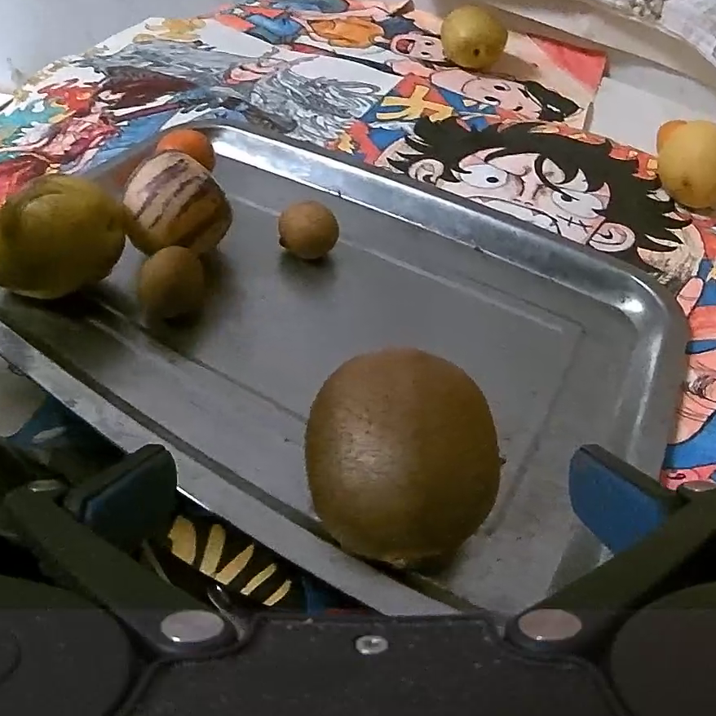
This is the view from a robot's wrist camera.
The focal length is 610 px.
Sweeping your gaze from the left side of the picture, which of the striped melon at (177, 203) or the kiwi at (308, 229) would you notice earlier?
the striped melon
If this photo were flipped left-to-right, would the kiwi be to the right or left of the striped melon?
left
